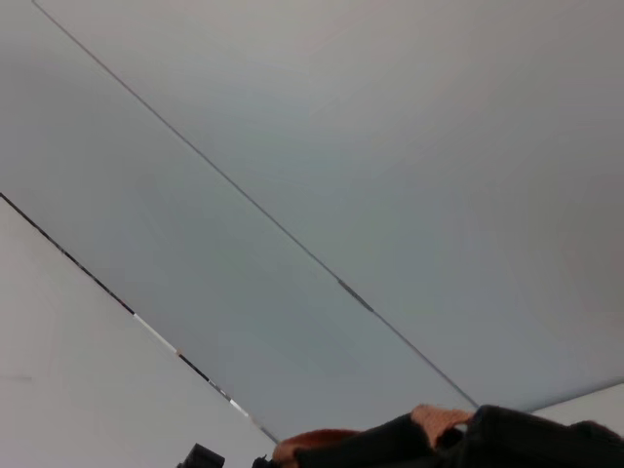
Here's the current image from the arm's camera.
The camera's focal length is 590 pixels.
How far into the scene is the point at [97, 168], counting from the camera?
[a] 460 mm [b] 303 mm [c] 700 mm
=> [c] 700 mm
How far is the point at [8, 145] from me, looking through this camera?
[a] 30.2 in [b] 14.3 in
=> [a] 30.2 in
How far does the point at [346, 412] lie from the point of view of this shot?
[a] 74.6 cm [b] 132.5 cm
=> [a] 74.6 cm
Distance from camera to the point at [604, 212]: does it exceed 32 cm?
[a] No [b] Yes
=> [b] Yes
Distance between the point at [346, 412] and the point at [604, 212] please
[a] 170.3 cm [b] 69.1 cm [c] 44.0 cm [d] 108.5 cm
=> [c] 44.0 cm
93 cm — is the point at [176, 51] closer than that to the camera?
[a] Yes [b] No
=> [a] Yes
